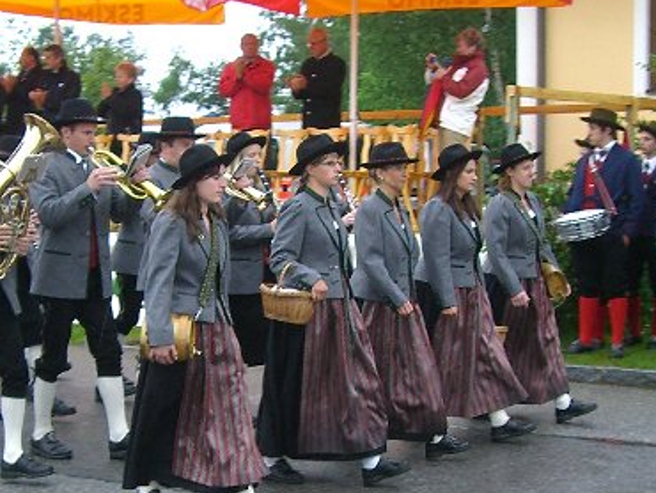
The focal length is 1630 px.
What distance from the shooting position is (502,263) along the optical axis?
413 inches

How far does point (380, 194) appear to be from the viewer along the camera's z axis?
9.50 meters

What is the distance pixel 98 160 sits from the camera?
10020 millimetres

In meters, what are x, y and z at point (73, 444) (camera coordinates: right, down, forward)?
(-1.63, 1.27, 10.34)

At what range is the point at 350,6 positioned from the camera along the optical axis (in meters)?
16.2

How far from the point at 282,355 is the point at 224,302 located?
104 centimetres

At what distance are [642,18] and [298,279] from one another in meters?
10.3

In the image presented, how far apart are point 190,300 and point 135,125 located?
30.8 feet

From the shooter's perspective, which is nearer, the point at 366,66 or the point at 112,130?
the point at 112,130

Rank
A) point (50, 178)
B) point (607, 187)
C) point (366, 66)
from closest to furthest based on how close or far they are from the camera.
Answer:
point (50, 178), point (607, 187), point (366, 66)

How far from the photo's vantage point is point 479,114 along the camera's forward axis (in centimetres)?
1491

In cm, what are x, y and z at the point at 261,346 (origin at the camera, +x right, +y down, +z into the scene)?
(-47, 70, 1141)

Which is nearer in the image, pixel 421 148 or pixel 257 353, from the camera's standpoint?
pixel 257 353

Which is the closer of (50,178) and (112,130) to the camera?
(50,178)

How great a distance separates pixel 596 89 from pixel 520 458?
368 inches

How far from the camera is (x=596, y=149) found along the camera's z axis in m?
13.6

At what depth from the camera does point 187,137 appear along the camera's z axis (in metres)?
10.5

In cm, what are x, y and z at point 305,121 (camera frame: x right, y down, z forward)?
(-22, -122, 1605)

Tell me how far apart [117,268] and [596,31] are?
27.4 feet

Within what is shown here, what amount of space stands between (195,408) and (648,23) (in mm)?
11372

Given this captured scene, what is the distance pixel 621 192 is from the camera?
43.8 ft

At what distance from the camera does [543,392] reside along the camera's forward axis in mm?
10571

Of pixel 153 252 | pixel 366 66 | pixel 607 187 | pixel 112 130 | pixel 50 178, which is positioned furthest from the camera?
pixel 366 66
